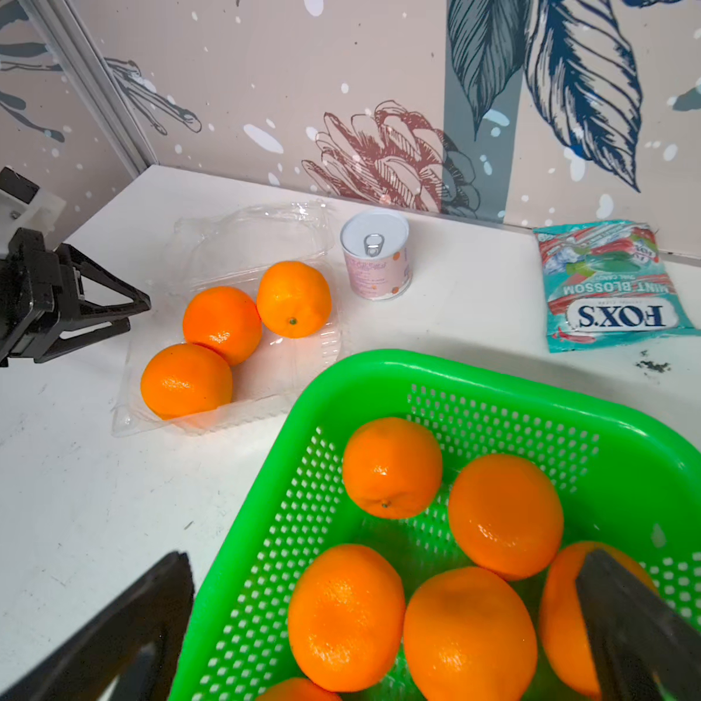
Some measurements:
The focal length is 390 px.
[request] On a mirror-reversed display of this view, which side of the can located at (x=374, y=235) would the orange located at (x=503, y=509) show up on, right or left?
[reply] left
[request] Suppose the picture is rotated 270 degrees clockwise. Is the container located at (x=219, y=252) then in the top or bottom half?
[reply] bottom
[request] If a robot told to pick up whichever of the can located at (x=374, y=235) or the orange located at (x=503, y=509) is on the left grabbed the wrong one, which did it grab?
[reply] the orange
